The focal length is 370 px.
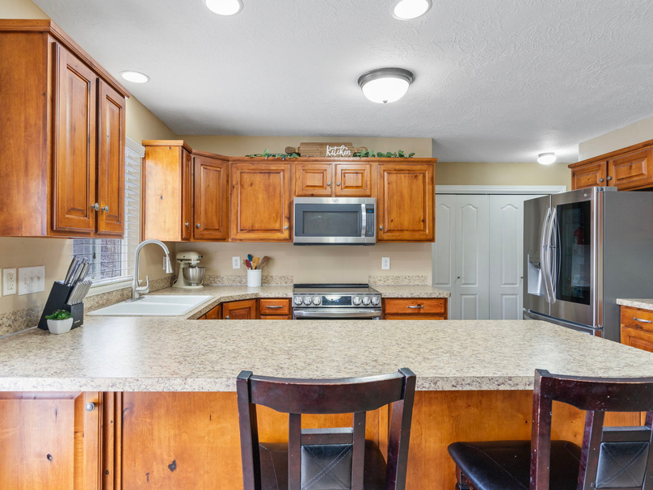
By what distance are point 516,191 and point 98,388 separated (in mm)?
5150

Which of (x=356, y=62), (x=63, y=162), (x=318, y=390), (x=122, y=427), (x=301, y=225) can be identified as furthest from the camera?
(x=301, y=225)

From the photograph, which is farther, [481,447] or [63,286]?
[63,286]

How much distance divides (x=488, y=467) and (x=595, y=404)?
39cm

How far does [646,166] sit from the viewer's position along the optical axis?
9.99ft

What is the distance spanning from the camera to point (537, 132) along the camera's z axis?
12.2 ft

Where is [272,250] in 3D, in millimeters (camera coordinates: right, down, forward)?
(-560, 56, 3783)

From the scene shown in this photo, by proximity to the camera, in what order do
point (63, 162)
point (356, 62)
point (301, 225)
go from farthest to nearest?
point (301, 225)
point (356, 62)
point (63, 162)

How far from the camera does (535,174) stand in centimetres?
499

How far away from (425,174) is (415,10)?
1895mm

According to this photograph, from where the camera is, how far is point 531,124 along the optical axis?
11.5ft

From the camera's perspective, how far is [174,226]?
2917mm

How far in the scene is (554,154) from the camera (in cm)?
451

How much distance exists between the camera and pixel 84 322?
1699 millimetres

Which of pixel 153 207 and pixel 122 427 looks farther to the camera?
pixel 153 207

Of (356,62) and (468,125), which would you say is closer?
(356,62)

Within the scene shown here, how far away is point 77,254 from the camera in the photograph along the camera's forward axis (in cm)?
204

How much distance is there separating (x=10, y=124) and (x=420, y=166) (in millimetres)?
3081

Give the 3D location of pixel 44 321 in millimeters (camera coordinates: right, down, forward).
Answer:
(-1201, 324, 1490)

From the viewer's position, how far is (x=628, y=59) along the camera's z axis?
234 cm

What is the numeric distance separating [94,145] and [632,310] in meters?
3.52

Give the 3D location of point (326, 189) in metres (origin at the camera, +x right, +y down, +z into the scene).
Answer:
(-0.01, -0.51, 3.50)

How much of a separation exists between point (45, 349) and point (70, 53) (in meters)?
1.08
